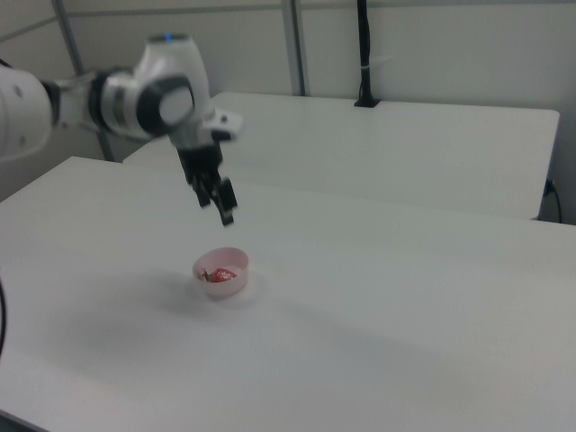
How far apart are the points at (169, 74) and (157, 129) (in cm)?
8.7
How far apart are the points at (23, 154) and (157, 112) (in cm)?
21.4
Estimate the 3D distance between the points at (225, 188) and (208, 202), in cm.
14.0
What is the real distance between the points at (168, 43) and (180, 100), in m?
0.087
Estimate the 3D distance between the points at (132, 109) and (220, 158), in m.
0.214
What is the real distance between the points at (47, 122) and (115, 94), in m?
0.181
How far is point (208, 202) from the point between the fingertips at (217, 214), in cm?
4.5
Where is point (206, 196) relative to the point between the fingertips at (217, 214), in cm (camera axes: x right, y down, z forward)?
-2.4, -3.5, 2.2
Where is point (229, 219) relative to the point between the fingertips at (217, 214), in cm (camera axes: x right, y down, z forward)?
2.8, 0.8, -5.1
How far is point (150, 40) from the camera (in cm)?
83.4
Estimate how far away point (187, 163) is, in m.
0.949
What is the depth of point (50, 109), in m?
0.646
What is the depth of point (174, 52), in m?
0.828
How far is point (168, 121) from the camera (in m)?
0.816
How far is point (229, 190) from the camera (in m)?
0.959
